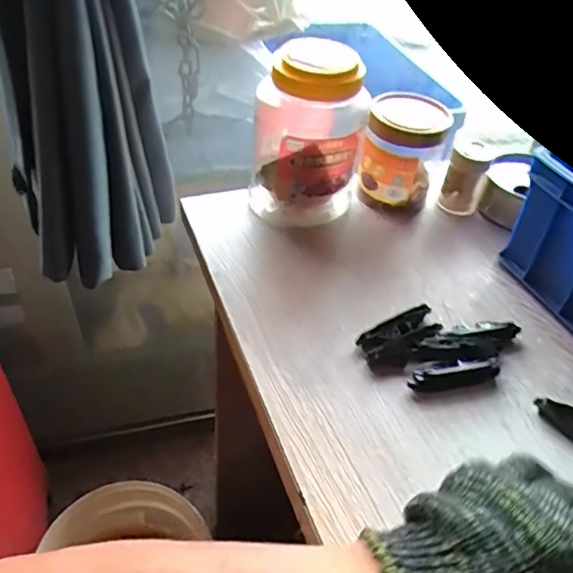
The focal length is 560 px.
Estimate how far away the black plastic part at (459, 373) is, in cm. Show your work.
Endpoints: (407, 383), (500, 366)
Actual size ≈ 7.8 cm
Size in pixels = √((500 - 407)² + (383 - 366)²) = 95 px
Depth = focal length · actual size / size in pixels = 560 · 7.8 / 95 = 46.0 cm
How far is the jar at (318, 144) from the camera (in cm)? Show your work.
Endpoints: (315, 36), (302, 227)
Actual size ≈ 19.9 cm
Size in pixels = √((315 - 302)² + (227 - 36)²) = 191 px
Depth = focal length · actual size / size in pixels = 560 · 19.9 / 191 = 58.3 cm
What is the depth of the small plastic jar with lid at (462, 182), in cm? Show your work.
Endpoints: (478, 140), (450, 214)
Actual size ≈ 9.0 cm
Size in pixels = √((478 - 450)² + (214 - 140)²) = 79 px
Depth = focal length · actual size / size in pixels = 560 · 9.0 / 79 = 63.8 cm
